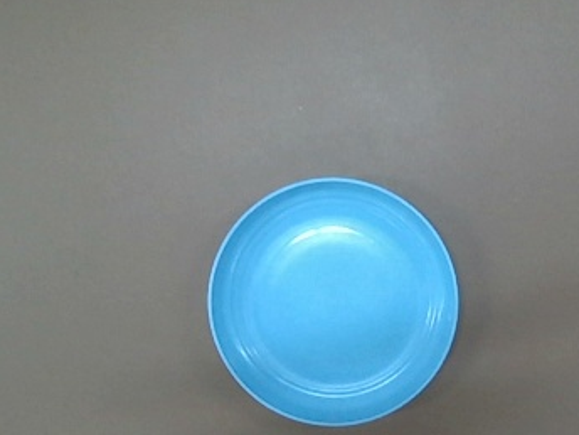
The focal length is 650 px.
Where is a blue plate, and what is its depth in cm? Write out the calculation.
Pixel: (332, 306)
Opposite edges: (209, 302), (456, 302)
Span in pixels = 456 - 209 = 247 px
Physical span ≈ 19.5 cm
Depth = focal length × physical span / span in pixels = 650 × 19.5 / 247 = 51.3 cm
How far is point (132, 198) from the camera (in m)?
0.531
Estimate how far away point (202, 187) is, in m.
0.530
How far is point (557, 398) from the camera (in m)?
0.544
